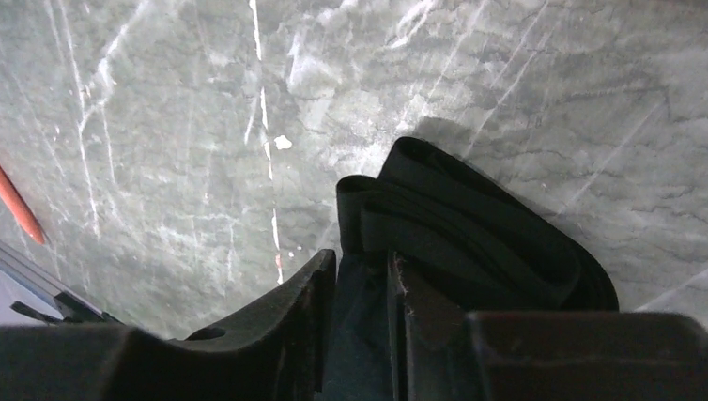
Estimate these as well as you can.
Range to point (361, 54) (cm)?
13.6 cm
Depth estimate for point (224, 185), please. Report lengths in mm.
211 mm
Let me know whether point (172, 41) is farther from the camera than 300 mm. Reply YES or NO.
NO
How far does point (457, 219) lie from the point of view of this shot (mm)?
130 mm
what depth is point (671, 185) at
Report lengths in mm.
102 mm
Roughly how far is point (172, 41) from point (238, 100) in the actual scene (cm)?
4.2 cm
